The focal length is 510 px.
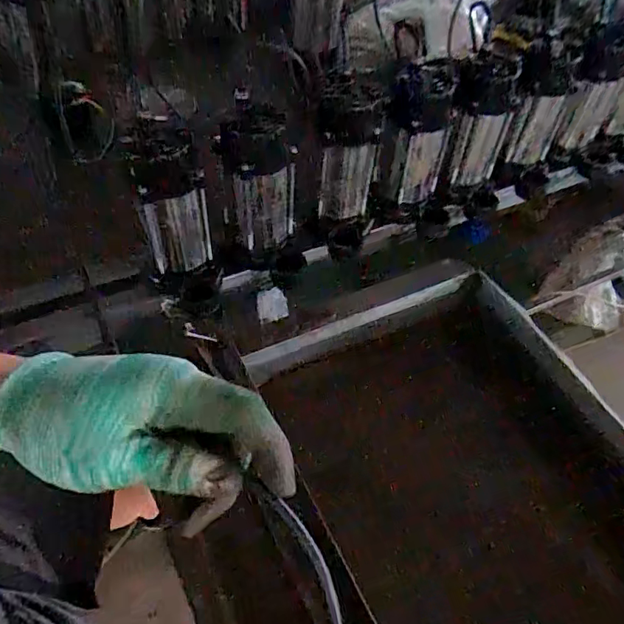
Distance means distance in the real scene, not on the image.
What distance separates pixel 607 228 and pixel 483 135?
4.603 ft

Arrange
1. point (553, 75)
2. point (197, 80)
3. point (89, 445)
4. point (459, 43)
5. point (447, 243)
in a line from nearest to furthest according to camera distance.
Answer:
point (89, 445), point (197, 80), point (553, 75), point (447, 243), point (459, 43)

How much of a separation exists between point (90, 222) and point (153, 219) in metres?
0.083

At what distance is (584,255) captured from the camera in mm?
1967

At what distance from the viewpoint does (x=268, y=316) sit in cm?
86.7

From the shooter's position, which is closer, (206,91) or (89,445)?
(89,445)

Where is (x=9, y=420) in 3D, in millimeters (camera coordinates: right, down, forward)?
(-149, 53, 251)

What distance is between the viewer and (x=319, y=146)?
73.0cm

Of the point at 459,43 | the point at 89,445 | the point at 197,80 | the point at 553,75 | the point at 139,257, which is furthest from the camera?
the point at 459,43

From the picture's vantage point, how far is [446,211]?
0.960 metres

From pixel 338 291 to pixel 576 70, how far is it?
0.555 m

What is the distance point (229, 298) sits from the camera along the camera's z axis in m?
0.826

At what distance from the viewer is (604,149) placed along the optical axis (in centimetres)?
107.8

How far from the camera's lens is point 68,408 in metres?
0.252

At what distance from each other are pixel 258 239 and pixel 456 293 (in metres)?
0.334

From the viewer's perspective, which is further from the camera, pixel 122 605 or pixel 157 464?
pixel 122 605

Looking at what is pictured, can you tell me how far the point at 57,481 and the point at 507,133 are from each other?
88.3cm

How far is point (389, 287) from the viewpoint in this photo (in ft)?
2.665

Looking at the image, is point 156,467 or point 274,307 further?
point 274,307

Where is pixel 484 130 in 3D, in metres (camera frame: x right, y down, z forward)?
(0.291, -0.304, 0.859)

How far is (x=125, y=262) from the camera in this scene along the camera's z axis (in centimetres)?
74.3

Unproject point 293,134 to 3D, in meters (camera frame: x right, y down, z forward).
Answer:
(-0.025, -0.241, 0.693)
